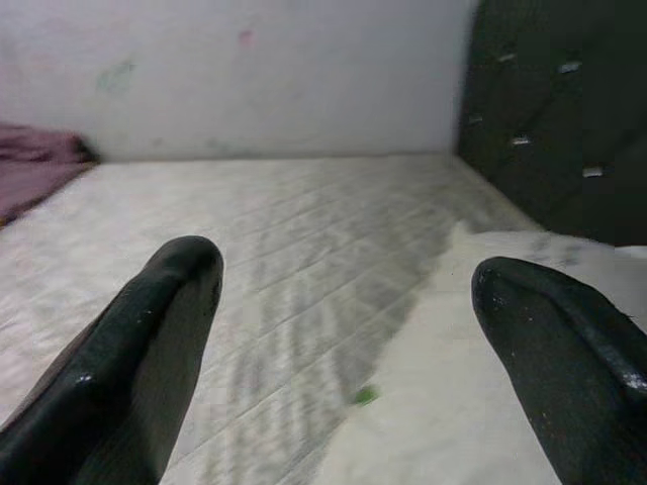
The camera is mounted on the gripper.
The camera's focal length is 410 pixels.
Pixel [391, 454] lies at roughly 35.2 centimetres from the camera.
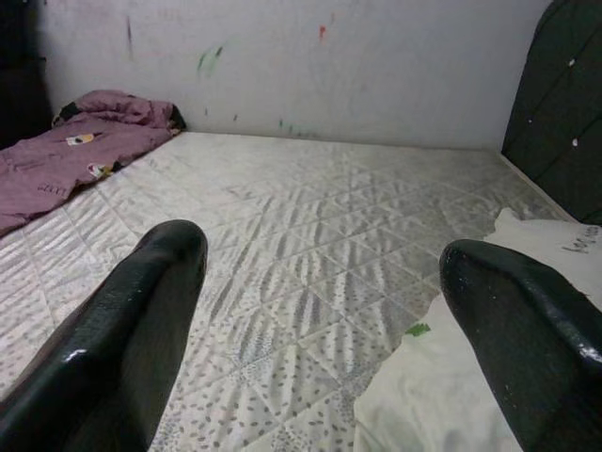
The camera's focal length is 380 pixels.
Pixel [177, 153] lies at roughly 129.6 centimetres from the camera.
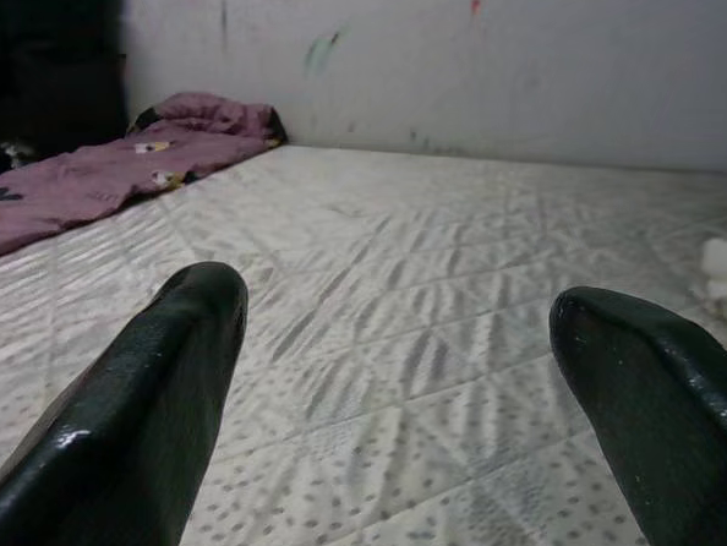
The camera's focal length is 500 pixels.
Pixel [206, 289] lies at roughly 8.9 centimetres from the camera.
